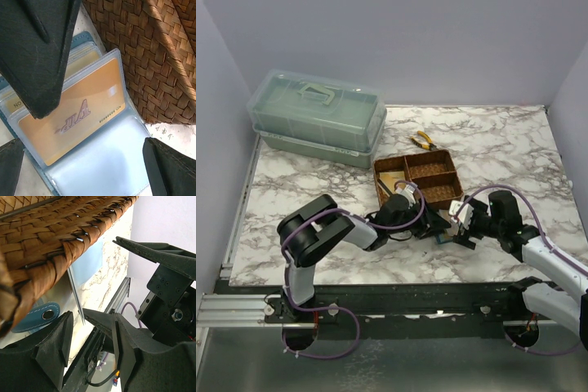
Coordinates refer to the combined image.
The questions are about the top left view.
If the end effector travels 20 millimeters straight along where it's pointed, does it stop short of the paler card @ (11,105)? Yes.
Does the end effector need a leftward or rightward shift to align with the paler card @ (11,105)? left
